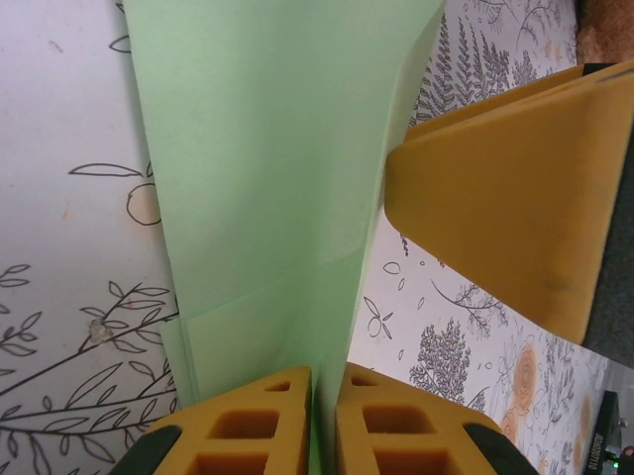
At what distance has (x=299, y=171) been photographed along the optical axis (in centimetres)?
9.7

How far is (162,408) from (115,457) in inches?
0.43

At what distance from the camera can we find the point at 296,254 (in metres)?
0.10

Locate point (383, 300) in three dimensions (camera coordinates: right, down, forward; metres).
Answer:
(0.024, 0.021, 0.129)

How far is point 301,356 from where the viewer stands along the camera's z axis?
9.6 cm

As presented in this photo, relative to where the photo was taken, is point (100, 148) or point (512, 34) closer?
point (100, 148)

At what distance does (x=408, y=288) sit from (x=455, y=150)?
3.31 inches

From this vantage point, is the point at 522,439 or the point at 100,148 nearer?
the point at 100,148

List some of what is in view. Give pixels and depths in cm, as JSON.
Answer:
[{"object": "folded paper sheet", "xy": [267, 148], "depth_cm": 9.1}]

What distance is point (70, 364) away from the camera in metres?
0.07

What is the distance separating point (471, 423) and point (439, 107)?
131 mm

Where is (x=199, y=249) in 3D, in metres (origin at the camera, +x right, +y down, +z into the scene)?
(-0.024, 0.003, 0.081)

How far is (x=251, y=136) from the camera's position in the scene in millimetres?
88

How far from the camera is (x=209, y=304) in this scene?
0.270ft

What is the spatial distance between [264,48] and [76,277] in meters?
0.06

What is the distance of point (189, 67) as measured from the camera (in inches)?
3.13

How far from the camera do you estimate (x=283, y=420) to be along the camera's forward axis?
65 millimetres

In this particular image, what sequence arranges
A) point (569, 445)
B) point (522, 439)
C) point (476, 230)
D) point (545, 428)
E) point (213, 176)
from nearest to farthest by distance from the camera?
point (476, 230) < point (213, 176) < point (522, 439) < point (545, 428) < point (569, 445)
